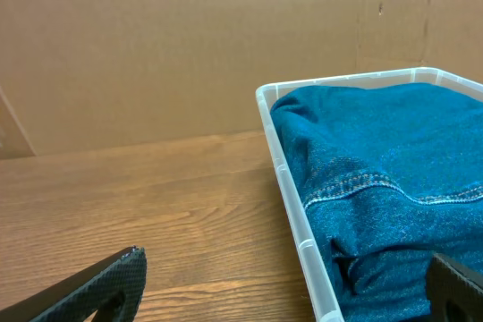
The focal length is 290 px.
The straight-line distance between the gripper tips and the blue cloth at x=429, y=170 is 17.3 cm.
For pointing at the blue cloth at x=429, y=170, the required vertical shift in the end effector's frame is down.
